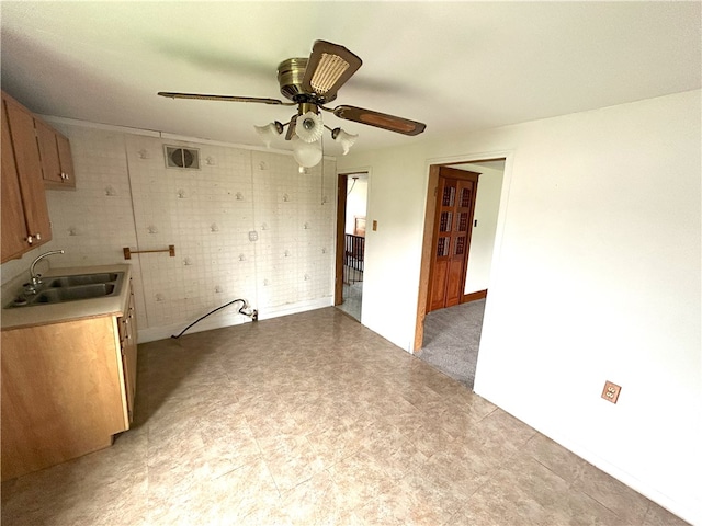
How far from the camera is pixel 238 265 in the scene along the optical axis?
3.57 metres

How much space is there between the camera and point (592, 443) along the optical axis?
72.6 inches

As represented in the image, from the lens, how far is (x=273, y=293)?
3904 mm

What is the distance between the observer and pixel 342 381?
2.59 metres

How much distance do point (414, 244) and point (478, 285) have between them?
8.39ft

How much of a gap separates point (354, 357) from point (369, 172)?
218cm

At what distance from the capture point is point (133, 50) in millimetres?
1244

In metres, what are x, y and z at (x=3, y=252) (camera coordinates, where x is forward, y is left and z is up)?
(1.32, 1.63, 0.05)

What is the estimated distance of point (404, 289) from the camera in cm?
314

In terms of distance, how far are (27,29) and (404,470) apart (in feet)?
9.19

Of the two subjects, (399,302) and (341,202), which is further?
(341,202)

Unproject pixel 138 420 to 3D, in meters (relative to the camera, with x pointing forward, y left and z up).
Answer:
(2.06, 1.56, -1.16)

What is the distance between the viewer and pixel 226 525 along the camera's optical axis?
1402mm

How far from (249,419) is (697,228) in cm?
293

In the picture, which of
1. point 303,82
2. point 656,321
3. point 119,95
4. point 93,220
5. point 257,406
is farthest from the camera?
point 93,220

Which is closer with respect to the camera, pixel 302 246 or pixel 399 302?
pixel 399 302

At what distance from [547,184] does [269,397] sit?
2.68m

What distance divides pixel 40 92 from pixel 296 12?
2.02m

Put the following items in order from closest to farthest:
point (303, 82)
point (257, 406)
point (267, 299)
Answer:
point (303, 82)
point (257, 406)
point (267, 299)

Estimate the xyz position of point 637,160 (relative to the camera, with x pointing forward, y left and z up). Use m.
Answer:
(1.56, -1.60, 0.57)

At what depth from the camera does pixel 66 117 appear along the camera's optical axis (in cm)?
242

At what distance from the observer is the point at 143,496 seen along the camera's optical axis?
1.53 meters

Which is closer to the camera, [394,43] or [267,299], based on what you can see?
[394,43]
